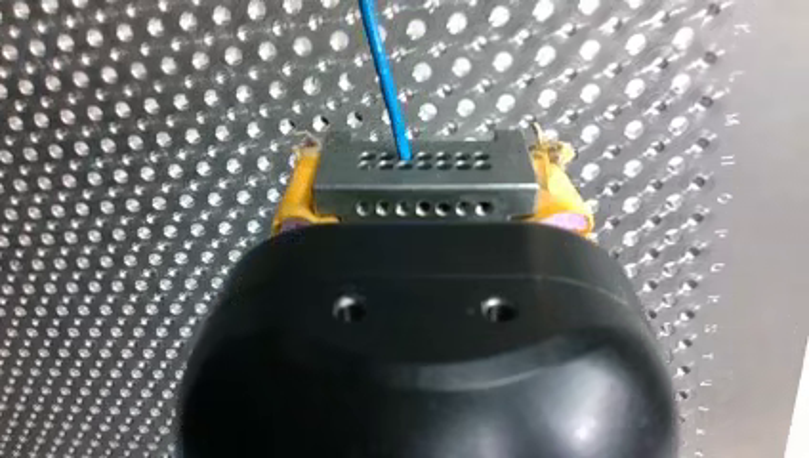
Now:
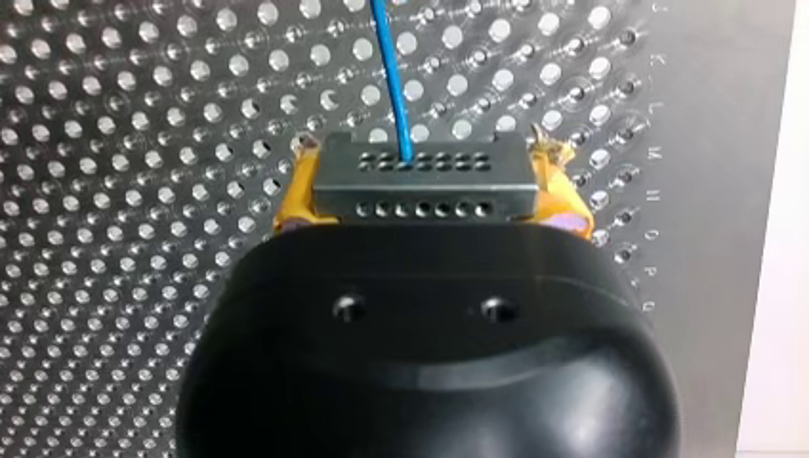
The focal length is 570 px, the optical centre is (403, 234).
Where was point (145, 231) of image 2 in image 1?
[210, 202]
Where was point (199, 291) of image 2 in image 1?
hidden
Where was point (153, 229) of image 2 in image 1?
[217, 201]
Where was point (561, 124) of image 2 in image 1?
[600, 97]
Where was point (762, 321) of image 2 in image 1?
out of view
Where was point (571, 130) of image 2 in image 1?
[609, 102]
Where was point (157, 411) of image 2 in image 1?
hidden
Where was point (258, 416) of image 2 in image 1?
on the gripper
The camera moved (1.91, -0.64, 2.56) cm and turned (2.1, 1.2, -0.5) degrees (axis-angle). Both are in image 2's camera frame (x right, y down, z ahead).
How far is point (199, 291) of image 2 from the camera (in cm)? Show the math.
Match in image 1: hidden, so can't triangulate
Estimated depth ≈ 33.6 cm
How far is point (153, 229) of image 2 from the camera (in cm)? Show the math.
Match in image 1: (217, 201)
Lens distortion: small
Without the rotation = (217, 201) rotated by (-2.1, -1.2, 0.5) degrees = (204, 220)
Parallax in x = 204 − 153 = 51 px
Pixels from centre = 204 − 403 = -199 px
Depth = (focal length × move right − pixels from centre × move ahead) ÷ parallax = (570 × 1.91 − (-199) × 2.56) ÷ 51 = (1088.7 − (-509.44)) ÷ 51 = 1598.14 ÷ 51 = 31.3 cm
